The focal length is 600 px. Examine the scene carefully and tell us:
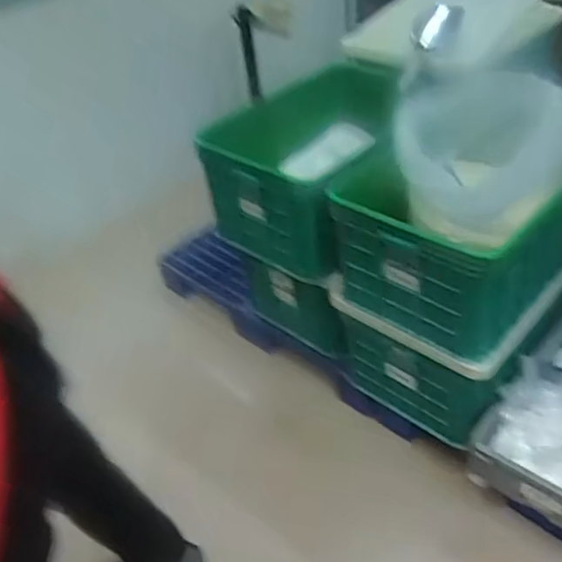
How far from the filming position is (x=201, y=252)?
90.69 inches

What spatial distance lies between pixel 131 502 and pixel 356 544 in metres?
0.614

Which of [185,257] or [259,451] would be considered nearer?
[259,451]

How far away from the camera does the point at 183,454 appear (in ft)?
6.947

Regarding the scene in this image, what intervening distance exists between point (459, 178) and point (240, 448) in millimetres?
1156

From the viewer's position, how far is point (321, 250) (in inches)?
57.46

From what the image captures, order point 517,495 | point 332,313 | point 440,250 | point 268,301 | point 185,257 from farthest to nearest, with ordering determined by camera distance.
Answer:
point 185,257, point 268,301, point 332,313, point 517,495, point 440,250

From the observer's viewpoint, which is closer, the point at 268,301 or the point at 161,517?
the point at 161,517

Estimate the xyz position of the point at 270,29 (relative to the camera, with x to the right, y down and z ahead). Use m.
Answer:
(-0.046, -1.128, 2.704)

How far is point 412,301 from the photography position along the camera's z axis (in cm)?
133.6

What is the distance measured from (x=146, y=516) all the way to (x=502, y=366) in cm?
90.6

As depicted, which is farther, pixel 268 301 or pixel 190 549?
pixel 268 301

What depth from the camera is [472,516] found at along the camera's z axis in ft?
5.363

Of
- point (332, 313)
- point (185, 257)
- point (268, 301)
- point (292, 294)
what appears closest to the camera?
point (332, 313)

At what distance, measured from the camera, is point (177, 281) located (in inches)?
94.12

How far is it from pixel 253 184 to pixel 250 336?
77.4 cm

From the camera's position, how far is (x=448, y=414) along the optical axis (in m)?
1.430

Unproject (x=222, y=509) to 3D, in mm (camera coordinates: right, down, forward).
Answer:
(-151, 600, 1592)

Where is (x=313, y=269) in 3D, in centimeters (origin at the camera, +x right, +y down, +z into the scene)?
(8.5, -3.0, 153.4)

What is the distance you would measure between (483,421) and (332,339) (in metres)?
0.464

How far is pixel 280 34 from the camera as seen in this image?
9.099ft

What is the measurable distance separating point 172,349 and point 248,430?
44.8cm

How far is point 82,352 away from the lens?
7.424 ft
